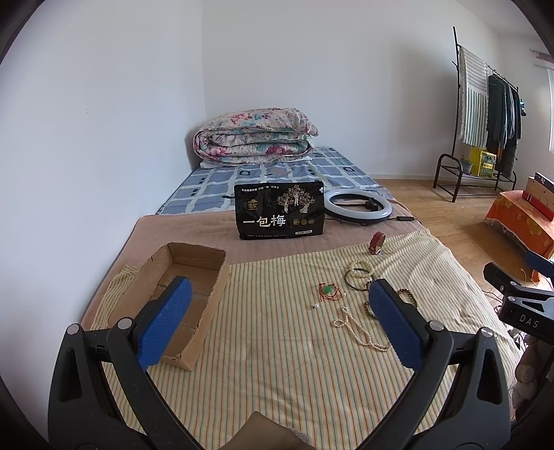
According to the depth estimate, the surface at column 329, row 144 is 1712 mm from the camera.
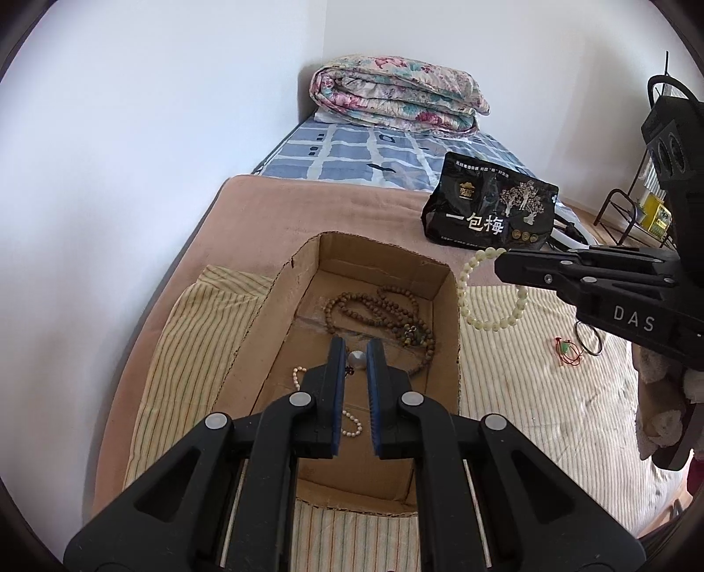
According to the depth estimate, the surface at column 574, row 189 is 1511 mm from the camera.
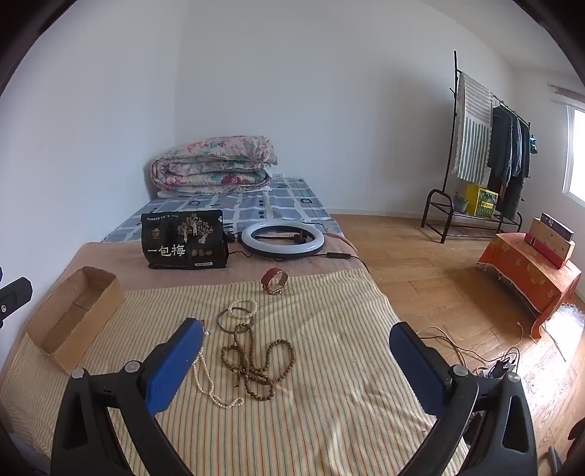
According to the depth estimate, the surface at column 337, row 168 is 1714 mm from the camera.
